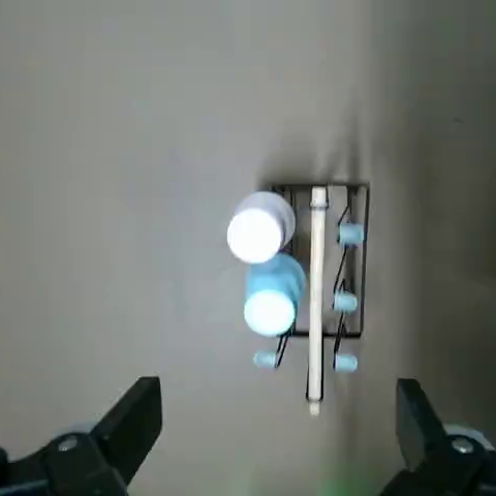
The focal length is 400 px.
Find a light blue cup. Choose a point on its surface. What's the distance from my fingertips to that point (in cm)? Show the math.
Where the fingertips would meet: at (281, 383), depth: about 15.6 cm
Light blue cup: at (274, 281), depth: about 44.2 cm
Ahead = object depth - fingertip depth = 44.2 - 15.6 = 28.6 cm
Right of the fingertips: about -2.3 cm
Down from the fingertips: about -2.0 cm
Distance = sqrt(ahead^2 + right^2 + down^2) = sqrt(28.6^2 + (-2.3)^2 + (-2.0)^2) = 28.8 cm
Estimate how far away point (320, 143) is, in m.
0.542
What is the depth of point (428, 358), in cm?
61.3
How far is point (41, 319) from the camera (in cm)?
62.3
